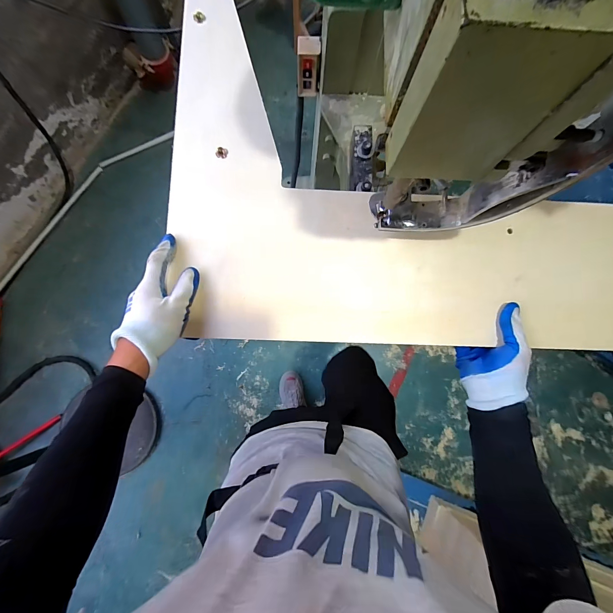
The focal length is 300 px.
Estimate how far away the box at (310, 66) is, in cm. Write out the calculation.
Opposite edges: (308, 35), (308, 97)
Real size ≈ 14.1 cm
Size in the image = 97 − 35 = 62 px
Depth = focal length × real size ÷ size in the image = 300 × 14.1 ÷ 62 = 68.2 cm
